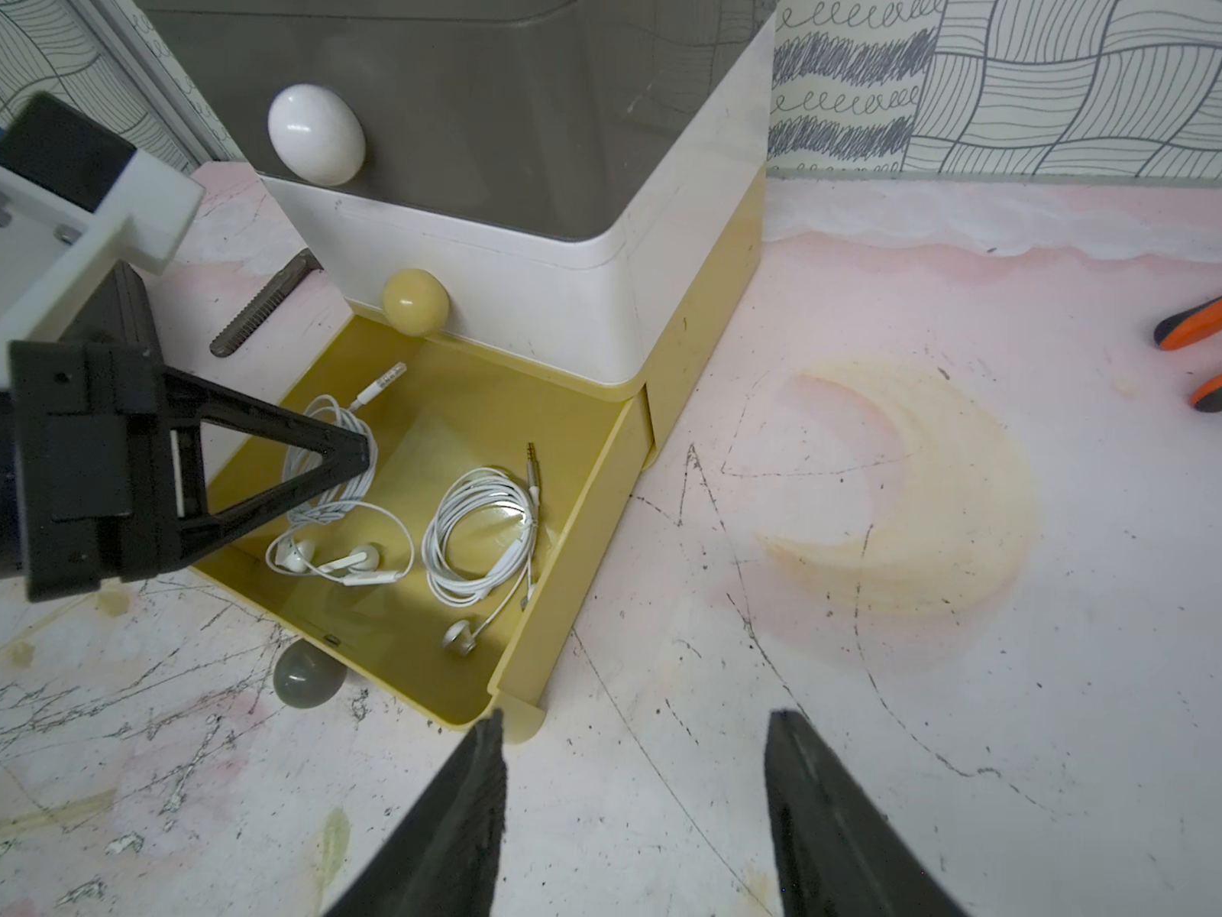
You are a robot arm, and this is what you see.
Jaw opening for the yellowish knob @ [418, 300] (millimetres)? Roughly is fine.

29 millimeters

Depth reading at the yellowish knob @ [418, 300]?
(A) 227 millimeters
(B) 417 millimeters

A

